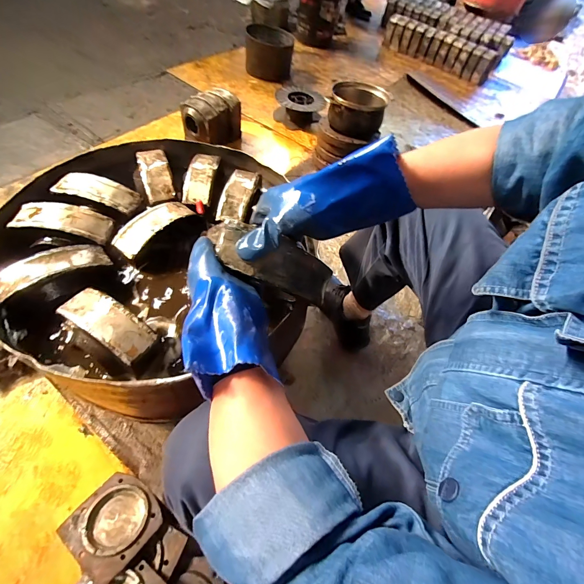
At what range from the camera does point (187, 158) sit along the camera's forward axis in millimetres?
754

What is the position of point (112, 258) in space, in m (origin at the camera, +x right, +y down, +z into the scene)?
(-0.338, -0.063, 0.594)

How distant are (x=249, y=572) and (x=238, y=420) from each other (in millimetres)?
102

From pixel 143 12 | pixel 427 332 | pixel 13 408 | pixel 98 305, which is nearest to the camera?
pixel 98 305

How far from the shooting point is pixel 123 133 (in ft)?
4.412

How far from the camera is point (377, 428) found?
1.350 ft

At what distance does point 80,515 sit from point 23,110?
168.4cm

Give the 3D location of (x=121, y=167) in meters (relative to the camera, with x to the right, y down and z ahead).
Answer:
(-0.369, -0.268, 0.683)

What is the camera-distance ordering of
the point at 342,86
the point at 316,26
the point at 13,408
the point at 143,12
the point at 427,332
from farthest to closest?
the point at 143,12 → the point at 316,26 → the point at 342,86 → the point at 13,408 → the point at 427,332

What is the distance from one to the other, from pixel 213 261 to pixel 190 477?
21.7 cm

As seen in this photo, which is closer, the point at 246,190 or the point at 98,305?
the point at 98,305

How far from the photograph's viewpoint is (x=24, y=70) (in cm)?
155.7

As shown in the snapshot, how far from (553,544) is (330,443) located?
8.16 inches

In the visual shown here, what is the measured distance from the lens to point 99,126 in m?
1.367

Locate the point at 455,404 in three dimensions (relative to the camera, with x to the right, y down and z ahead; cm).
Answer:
(13.8, 9.5, 26.7)

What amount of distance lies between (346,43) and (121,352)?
2275 millimetres

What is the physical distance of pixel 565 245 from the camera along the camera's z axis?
22.1 cm

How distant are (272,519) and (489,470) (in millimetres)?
144

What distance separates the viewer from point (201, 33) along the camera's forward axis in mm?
1886

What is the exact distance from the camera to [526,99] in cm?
198.8

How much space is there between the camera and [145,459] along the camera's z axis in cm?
70.9

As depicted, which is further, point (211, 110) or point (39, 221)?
point (211, 110)

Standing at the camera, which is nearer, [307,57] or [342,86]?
[342,86]
